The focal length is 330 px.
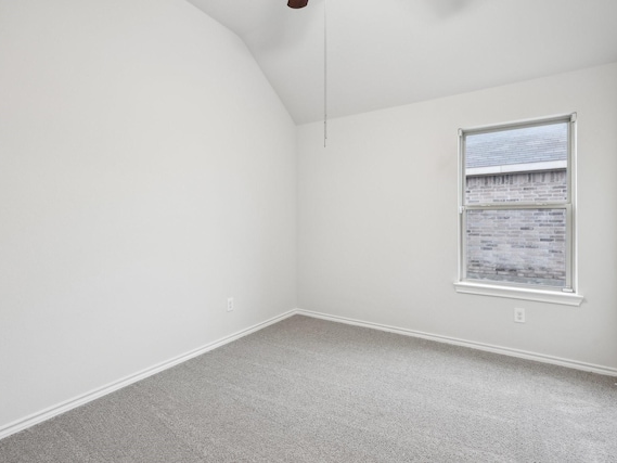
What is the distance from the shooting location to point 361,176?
366 cm

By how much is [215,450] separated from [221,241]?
1815 mm

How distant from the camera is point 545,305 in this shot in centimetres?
271

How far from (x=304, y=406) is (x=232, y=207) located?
6.30 ft

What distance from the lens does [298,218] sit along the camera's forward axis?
417 centimetres

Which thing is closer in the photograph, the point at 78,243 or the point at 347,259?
the point at 78,243

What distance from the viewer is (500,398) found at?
2.19 meters

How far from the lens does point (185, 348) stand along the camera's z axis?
2.85 m

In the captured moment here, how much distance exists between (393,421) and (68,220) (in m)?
2.34

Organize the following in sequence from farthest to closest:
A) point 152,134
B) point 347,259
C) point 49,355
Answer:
1. point 347,259
2. point 152,134
3. point 49,355

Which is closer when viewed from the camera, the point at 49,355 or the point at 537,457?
the point at 537,457

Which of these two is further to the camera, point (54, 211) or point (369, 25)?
point (369, 25)

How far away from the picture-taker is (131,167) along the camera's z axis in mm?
2442

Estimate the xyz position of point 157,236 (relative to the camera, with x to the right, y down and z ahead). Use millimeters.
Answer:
(-1178, 42, 2624)

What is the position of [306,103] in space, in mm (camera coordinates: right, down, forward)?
(-22, -1457, 3784)

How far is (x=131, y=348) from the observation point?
2460 mm

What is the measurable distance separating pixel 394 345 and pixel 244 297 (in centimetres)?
156

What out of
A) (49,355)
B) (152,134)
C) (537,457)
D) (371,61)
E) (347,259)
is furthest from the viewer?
(347,259)

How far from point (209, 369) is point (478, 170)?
2.96m

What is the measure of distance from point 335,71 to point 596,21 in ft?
6.62

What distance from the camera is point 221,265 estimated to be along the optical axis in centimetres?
318

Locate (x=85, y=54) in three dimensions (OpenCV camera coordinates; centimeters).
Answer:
(-144, -114, 217)

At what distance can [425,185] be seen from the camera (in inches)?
128
